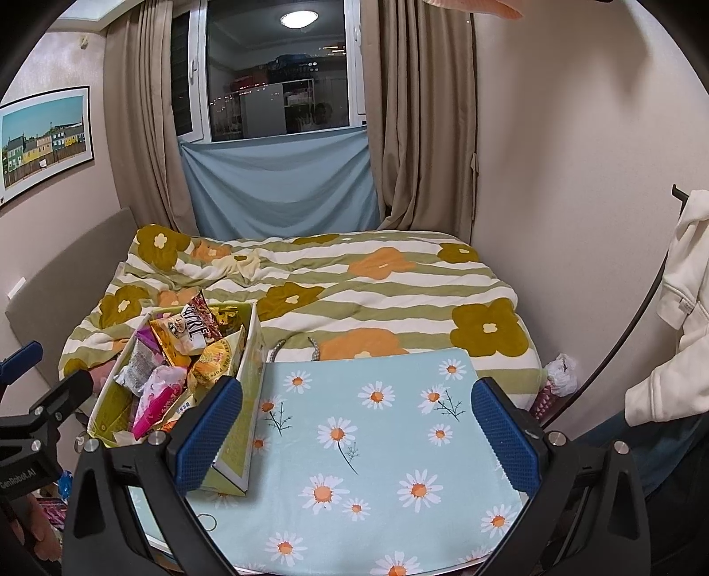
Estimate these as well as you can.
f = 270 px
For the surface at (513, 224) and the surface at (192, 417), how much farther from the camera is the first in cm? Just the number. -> 96.4
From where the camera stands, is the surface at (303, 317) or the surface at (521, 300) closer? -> surface at (303, 317)
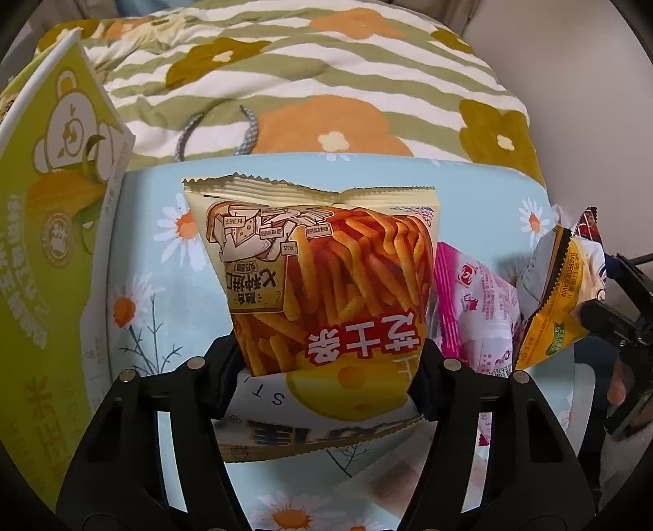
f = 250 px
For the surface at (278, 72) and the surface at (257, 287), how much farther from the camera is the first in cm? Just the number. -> 32.6
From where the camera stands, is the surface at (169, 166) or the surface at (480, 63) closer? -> surface at (169, 166)
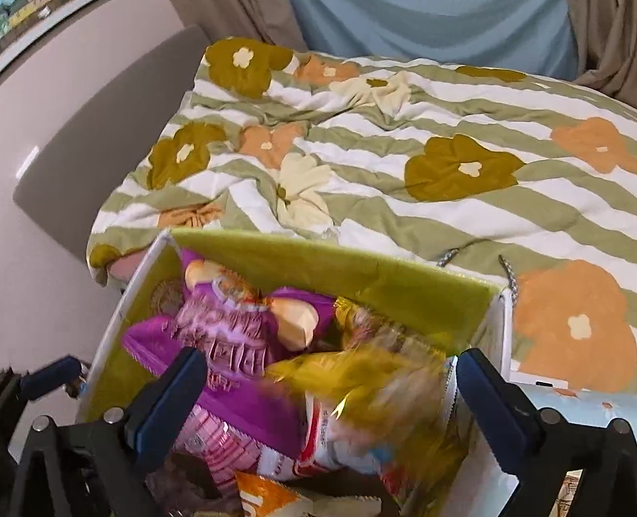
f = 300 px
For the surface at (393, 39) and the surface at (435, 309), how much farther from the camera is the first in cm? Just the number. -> 83.8
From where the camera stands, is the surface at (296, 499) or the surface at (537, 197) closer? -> surface at (296, 499)
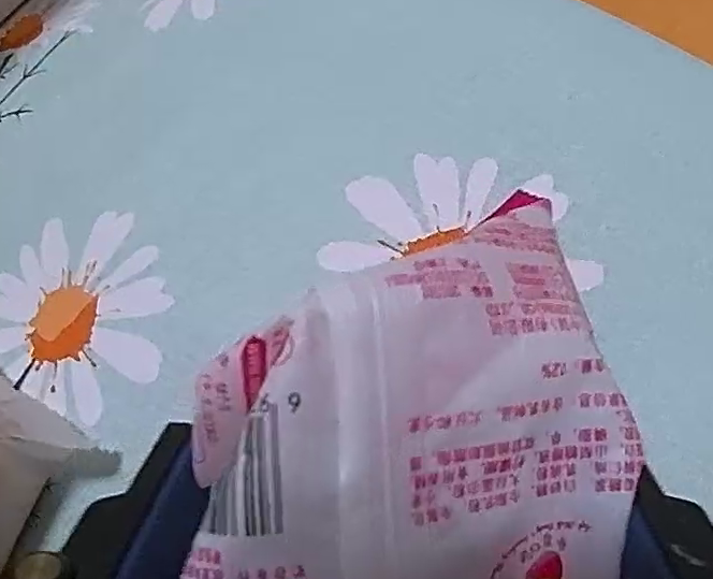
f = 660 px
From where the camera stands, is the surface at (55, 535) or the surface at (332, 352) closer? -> surface at (332, 352)
